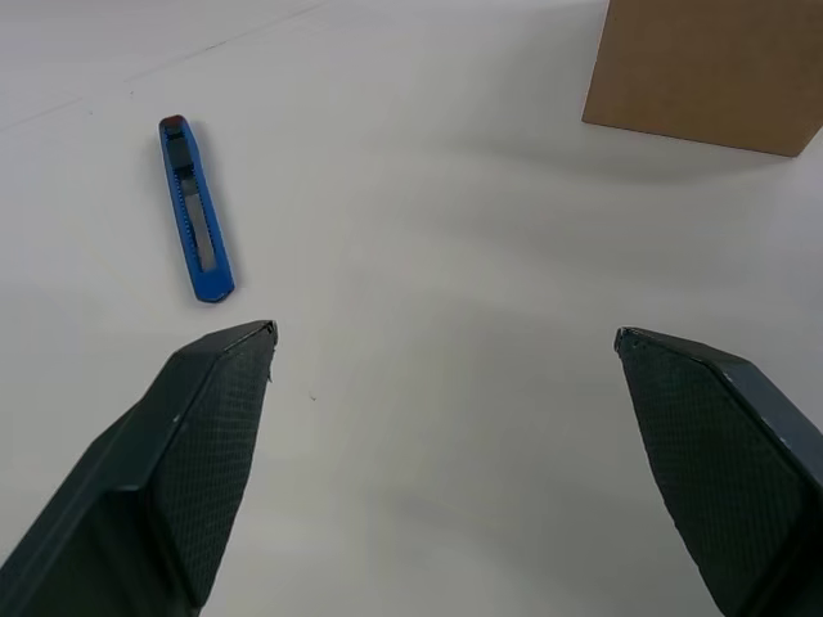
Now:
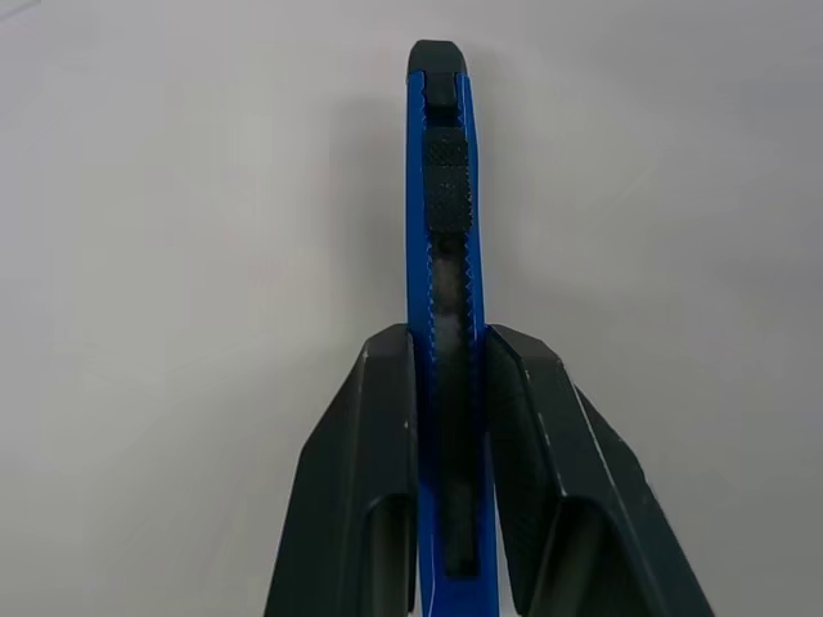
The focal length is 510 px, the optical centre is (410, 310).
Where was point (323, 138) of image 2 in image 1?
[259, 158]
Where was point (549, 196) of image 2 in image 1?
[375, 159]
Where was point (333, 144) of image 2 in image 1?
[264, 159]
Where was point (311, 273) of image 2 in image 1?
[254, 205]
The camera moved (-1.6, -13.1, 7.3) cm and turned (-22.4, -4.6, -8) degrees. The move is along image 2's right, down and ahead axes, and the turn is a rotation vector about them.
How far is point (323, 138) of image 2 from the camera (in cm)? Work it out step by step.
Same point in image 1: (259, 158)
Lens distortion: small
With the camera's turn undone = (259, 158) rotated by (22.4, 4.6, 8) degrees = (316, -119)
Disparity in y = -119 − 138 = -257 px
Pixels from centre = -119 − 310 = -429 px
Depth = (focal length × move down − pixels from centre × move ahead) ÷ disparity = (510 × (-13.1) − (-429) × 7.3) ÷ (-257) = (-6681 − (-3131.7)) ÷ (-257) = -3549.3 ÷ (-257) = 13.8 cm
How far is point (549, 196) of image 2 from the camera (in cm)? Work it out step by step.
Same point in image 1: (375, 159)
Lens distortion: small
With the camera's turn undone = (375, 159) rotated by (22.4, 4.6, 8) degrees = (456, -102)
Disparity in y = -102 − 196 = -298 px
Pixels from centre = -102 − 310 = -412 px
Depth = (focal length × move down − pixels from centre × move ahead) ÷ disparity = (510 × (-13.1) − (-412) × 7.3) ÷ (-298) = (-6681 − (-3007.6)) ÷ (-298) = -3673.4 ÷ (-298) = 12.3 cm
